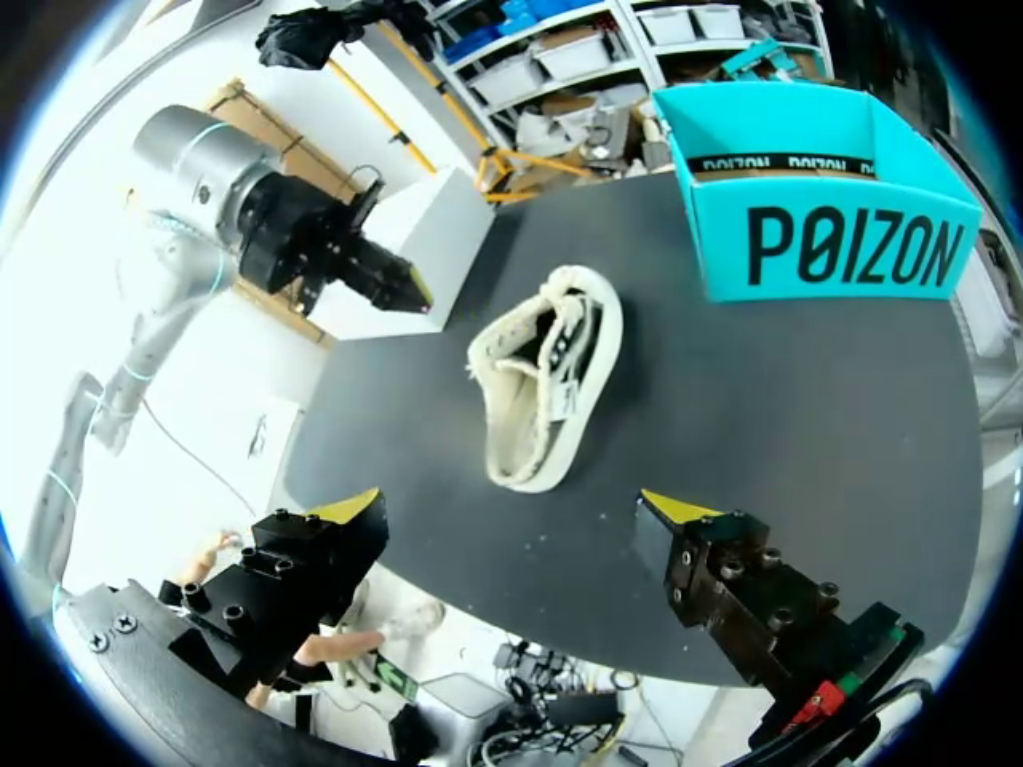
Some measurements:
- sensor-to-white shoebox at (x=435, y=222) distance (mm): 509
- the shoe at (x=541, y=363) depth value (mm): 286
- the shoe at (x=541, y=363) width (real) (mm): 136
